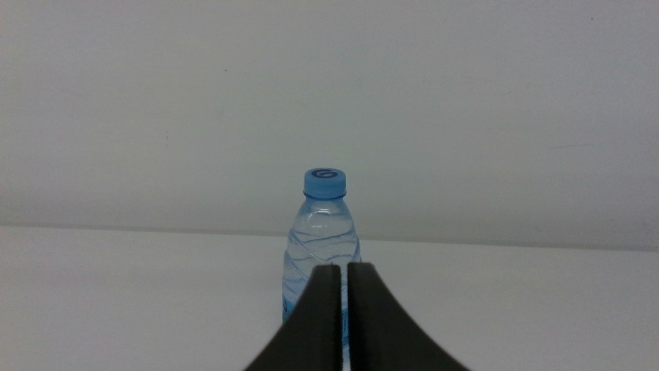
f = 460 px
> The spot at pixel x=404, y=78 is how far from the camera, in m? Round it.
0.58 m.
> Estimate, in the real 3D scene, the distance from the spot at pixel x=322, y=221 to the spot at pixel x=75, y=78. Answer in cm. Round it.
44 cm.
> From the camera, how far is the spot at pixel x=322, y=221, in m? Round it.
0.34 m.
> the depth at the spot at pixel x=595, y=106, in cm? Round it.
58 cm.
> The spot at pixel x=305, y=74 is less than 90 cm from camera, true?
Yes.
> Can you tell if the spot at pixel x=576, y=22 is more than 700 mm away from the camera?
No.
